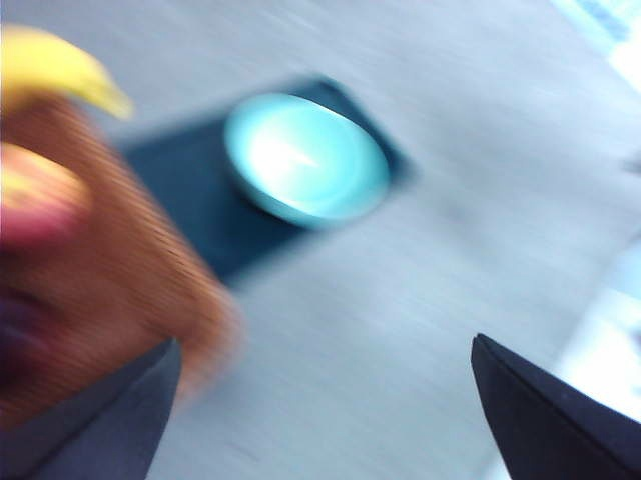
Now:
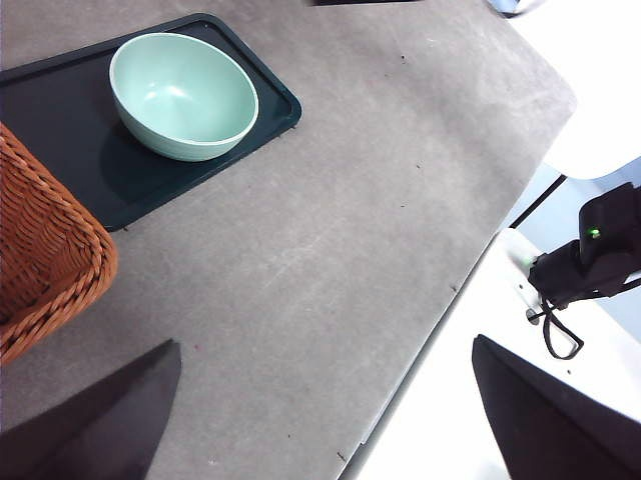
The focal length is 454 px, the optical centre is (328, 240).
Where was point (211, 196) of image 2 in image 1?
[326, 259]
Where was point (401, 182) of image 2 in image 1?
[516, 248]
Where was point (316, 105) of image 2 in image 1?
[429, 166]
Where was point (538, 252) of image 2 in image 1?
out of view
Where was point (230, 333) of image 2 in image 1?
[341, 406]
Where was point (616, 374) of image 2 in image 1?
out of view
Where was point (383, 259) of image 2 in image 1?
[497, 334]
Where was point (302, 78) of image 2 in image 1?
[415, 138]
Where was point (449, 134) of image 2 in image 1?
[567, 196]
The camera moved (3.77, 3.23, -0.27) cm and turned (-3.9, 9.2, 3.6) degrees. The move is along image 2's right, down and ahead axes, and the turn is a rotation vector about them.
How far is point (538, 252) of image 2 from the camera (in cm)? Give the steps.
In image 1: out of view, so can't triangulate
Depth by eye ≈ 58.6 cm
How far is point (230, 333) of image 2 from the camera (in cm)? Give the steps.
In image 1: (341, 406)
Lens distortion: small
Without the rotation = (341, 406) rotated by (3.9, -9.2, -3.6) degrees = (278, 374)
Parallax in x = 278 - 230 = 48 px
Pixels from centre = 278 - 328 = -50 px
Depth = (focal length · move right - pixels from centre · move ahead) / parallax = (454 · 3.77 - (-50) · (-0.27)) / 48 = (1711.58 - 13.5) / 48 = 1698.08 / 48 = 35.4 cm
